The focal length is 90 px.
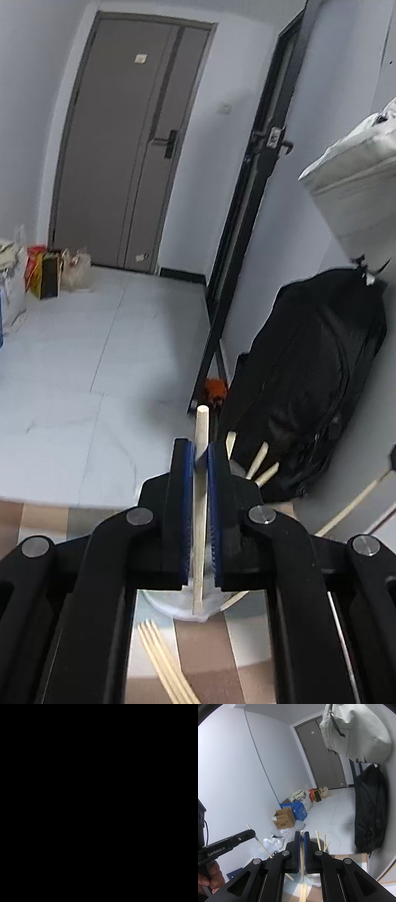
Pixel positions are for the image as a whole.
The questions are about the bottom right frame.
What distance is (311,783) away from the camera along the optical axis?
2.580 m

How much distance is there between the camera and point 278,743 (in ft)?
5.312

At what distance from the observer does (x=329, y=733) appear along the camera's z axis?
201 mm

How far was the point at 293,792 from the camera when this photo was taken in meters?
1.872

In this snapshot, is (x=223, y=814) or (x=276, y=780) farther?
(x=276, y=780)

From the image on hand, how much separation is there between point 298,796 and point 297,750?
1.386 m

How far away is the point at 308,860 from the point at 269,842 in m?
1.167

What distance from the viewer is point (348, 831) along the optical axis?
0.947 metres

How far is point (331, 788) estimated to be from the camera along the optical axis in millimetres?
2466

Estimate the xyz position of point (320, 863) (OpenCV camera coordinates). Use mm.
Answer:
(19, 51, 66)

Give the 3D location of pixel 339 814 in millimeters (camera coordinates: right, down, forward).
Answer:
(639, 174, 1305)

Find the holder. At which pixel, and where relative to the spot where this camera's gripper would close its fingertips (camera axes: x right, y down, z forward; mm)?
(315,879), offset (47, 191, 91)

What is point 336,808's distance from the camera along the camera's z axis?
150.5 cm

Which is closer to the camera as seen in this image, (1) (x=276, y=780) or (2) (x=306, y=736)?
(1) (x=276, y=780)

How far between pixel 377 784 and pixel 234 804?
1214mm

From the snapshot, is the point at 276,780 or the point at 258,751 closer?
the point at 258,751

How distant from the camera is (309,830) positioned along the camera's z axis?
125.5 centimetres

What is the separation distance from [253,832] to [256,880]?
140 millimetres
